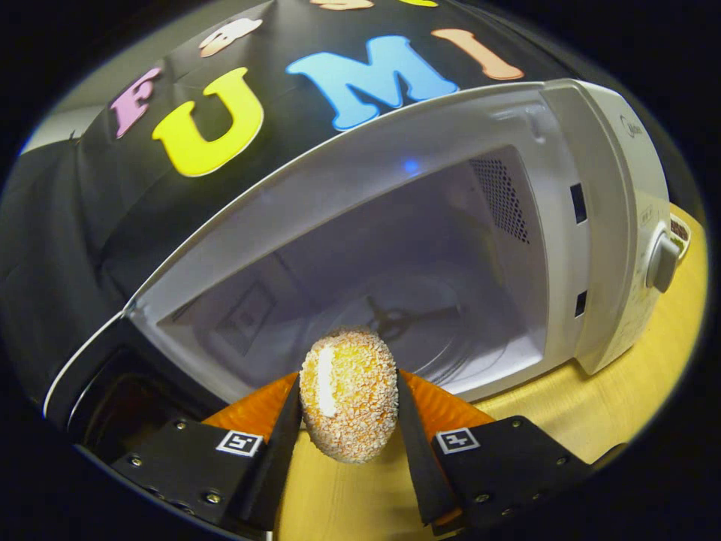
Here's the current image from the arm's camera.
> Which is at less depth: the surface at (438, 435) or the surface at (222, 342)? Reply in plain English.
In the comparison between the surface at (438, 435) and the surface at (222, 342), the closer to the camera is the surface at (438, 435).
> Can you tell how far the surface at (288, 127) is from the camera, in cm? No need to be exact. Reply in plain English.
In this image, the depth of the surface at (288, 127) is roughly 43cm.
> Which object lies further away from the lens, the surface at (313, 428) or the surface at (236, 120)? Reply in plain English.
Checking the surface at (313, 428) against the surface at (236, 120), the farther from the camera turns out to be the surface at (236, 120).
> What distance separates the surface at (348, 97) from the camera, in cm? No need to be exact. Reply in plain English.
The range from the camera to the surface at (348, 97) is 40cm.
